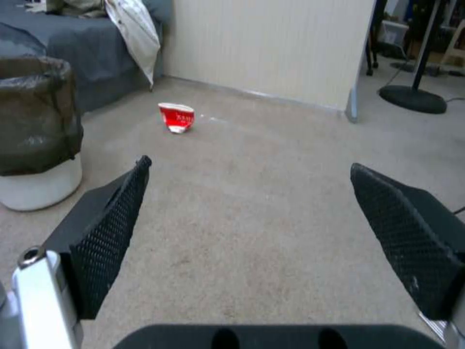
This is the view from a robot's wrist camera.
<question>Which of the red cup seen at (177, 116) and the trash can seen at (36, 131) is at the front, depth-wise?</question>
<answer>the trash can</answer>
<question>How far does the trash can seen at (36, 131) sit from the red cup seen at (177, 116)? No need to be exact. Say it as you would aloud.</question>
<answer>fifty-two centimetres</answer>
<question>From the image, estimate how long the red cup seen at (177, 116) really is. No need to be exact. Say it as you would aloud.</question>
<answer>fourteen centimetres</answer>
